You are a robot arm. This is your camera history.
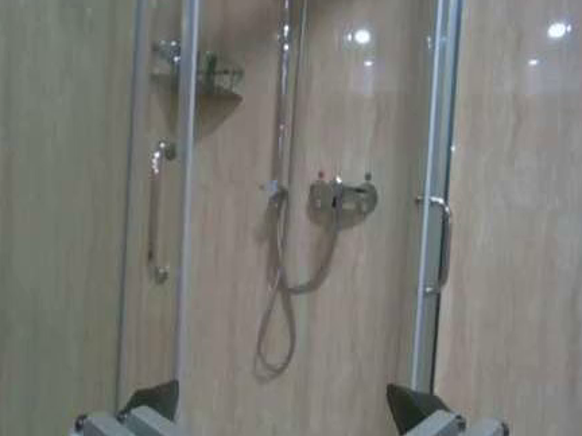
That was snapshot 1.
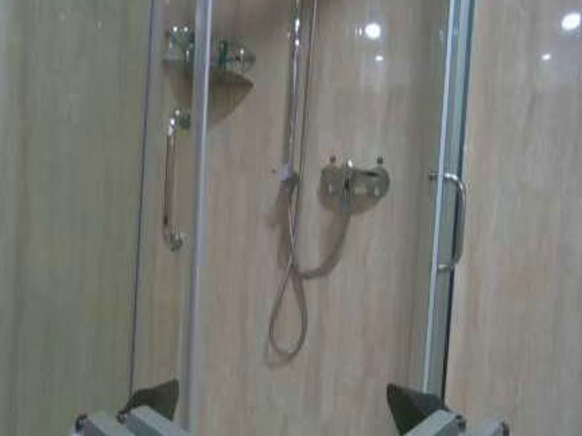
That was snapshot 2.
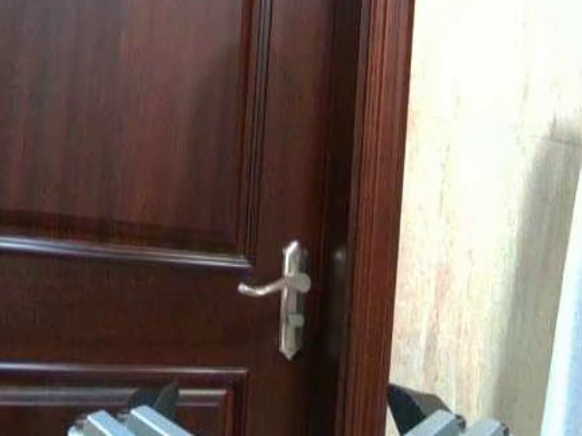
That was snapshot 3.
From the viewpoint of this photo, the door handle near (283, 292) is 0.71 meters away.
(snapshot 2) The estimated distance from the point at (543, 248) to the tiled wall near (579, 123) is 0.28 meters.
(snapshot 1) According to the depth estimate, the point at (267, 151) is 1.45 meters from the camera.
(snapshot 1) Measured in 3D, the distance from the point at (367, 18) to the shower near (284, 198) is 0.49 meters.
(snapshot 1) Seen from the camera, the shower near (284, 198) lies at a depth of 1.42 meters.
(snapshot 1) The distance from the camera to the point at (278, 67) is 1.46 meters.
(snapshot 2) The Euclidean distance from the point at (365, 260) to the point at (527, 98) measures 0.57 meters.
